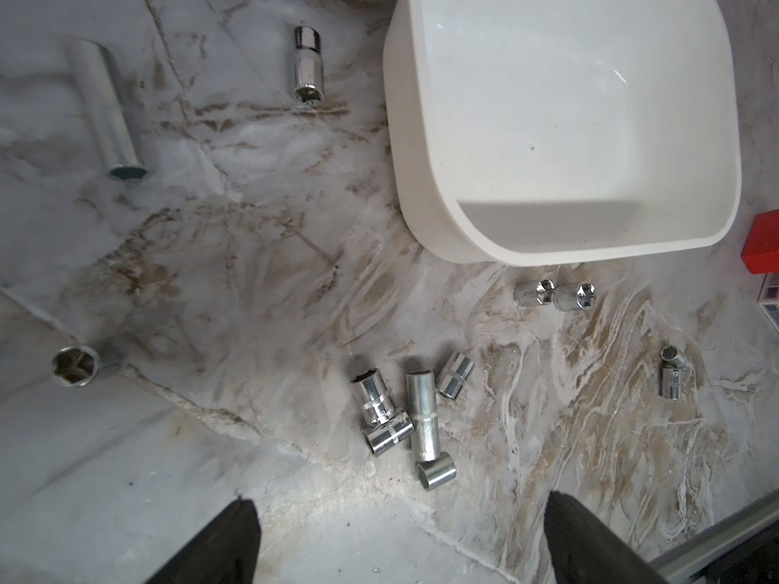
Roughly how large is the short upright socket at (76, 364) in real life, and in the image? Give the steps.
Physical size ≈ 1.4 cm
Edge pixels: (76, 346), (76, 386)
Apparent size = 386 - 346 = 40 px
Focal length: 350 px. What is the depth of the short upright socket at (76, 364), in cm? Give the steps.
Depth = focal length · physical size / apparent size = 350 · 1.4 / 40 = 12.2 cm
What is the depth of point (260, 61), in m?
0.178
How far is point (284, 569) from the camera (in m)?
0.181
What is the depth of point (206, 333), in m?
0.168
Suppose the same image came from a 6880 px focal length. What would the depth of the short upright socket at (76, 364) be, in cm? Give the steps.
Depth = focal length · physical size / apparent size = 6880 · 1.4 / 40 = 240.8 cm
